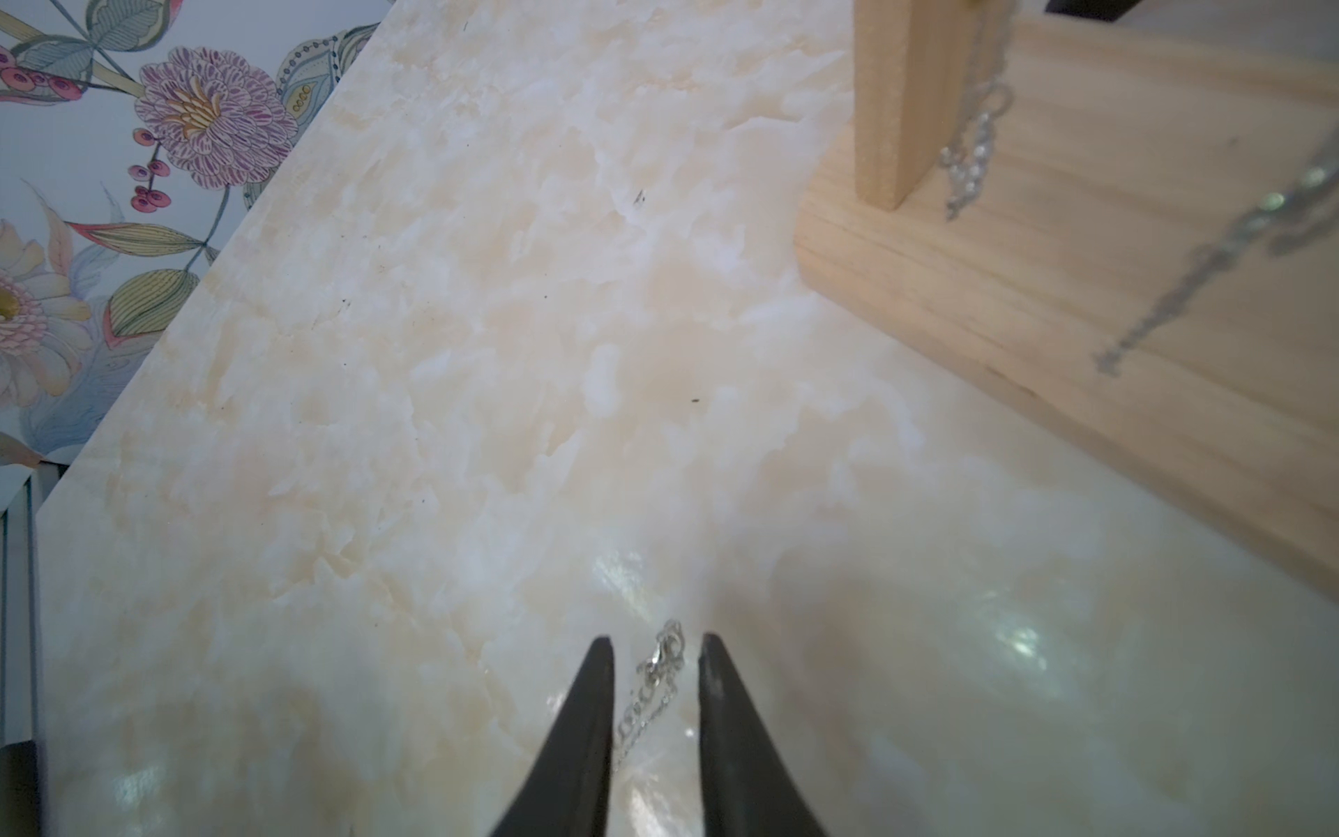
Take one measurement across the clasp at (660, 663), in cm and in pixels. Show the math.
Real span ~ 1.6 cm
Edges: (647, 684), (682, 632)
Apparent span = sqrt((682 - 647)**2 + (684 - 632)**2) = 63 px
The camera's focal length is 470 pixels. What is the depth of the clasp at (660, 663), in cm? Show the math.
Distance = focal length * real span / apparent span = 470 * 1.6 / 63 = 11.9 cm
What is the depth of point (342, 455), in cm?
21.1
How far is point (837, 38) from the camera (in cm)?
16.5
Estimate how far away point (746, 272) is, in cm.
15.2
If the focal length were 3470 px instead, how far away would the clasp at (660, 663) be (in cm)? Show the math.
Distance = focal length * real span / apparent span = 3470 * 1.6 / 63 = 88.1 cm
